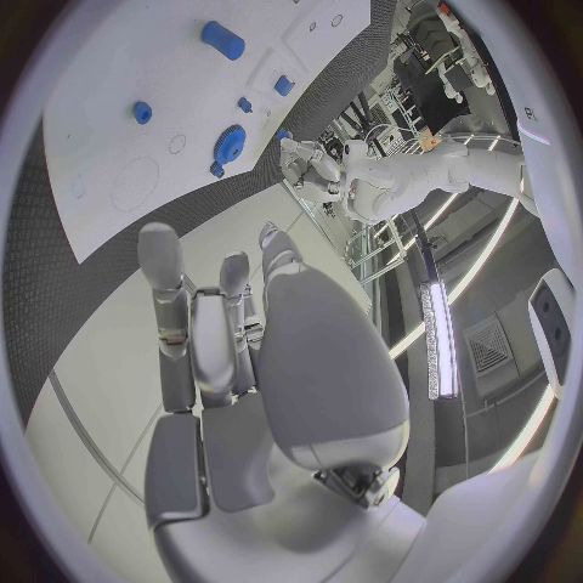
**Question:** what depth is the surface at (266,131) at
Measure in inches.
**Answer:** 11.3 inches

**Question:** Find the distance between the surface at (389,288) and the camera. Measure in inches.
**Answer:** 89.9 inches

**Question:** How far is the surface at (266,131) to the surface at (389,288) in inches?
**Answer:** 103.0 inches

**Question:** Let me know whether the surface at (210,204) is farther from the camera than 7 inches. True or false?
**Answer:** true

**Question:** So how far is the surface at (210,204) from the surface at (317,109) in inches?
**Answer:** 14.6 inches

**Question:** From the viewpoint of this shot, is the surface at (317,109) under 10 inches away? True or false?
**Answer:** false

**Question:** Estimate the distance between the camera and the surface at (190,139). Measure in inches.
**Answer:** 6.1 inches

